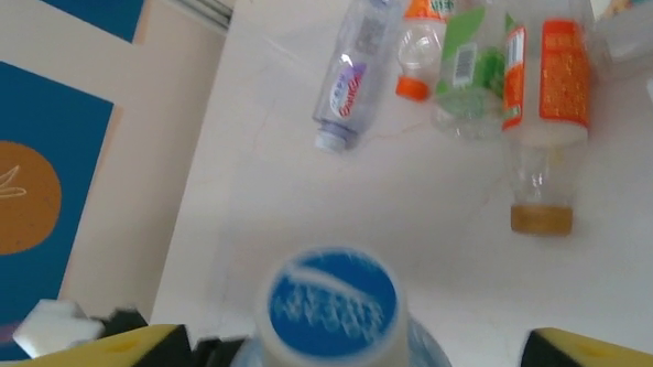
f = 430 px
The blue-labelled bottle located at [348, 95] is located thirty-eight centimetres from the end effector's fingertips.
